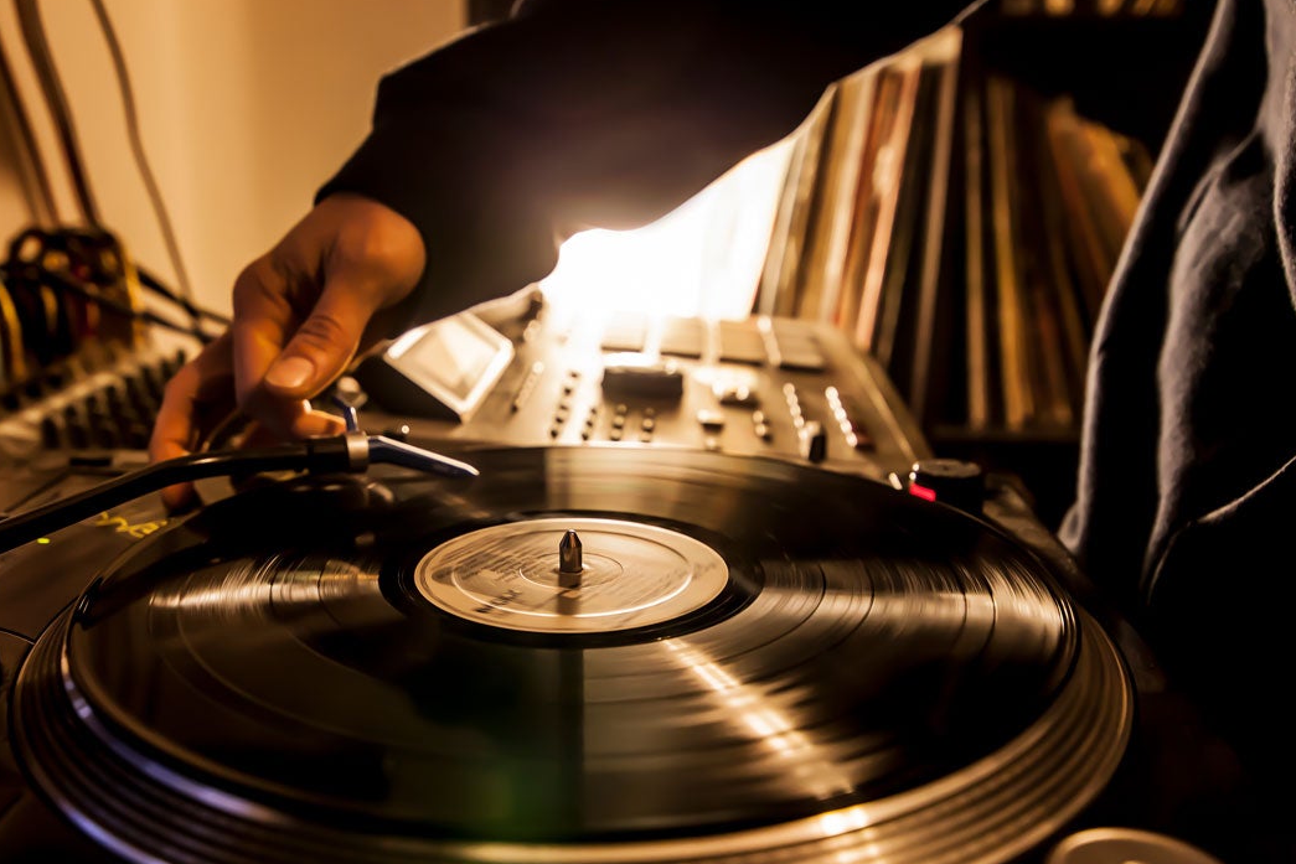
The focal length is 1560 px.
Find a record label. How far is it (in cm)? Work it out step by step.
Pixel: (582, 593)
Endpoints: (416, 578), (726, 574)
Apparent span = √((726 - 416)² + (578 - 574)²) = 310 px
True span ≈ 10.6 cm
Depth = focal length × true span / apparent span = 1560 × 10.6 / 310 = 53.3 cm
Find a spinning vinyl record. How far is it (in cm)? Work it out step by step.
Pixel: (577, 702)
Endpoints: (14, 702), (1130, 702)
Apparent span = 1130 - 14 = 1116 px
True span ≈ 30.8 cm
Depth = focal length × true span / apparent span = 1560 × 30.8 / 1116 = 43.1 cm
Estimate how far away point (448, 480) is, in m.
0.601
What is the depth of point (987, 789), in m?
0.401
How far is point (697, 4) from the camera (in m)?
0.712
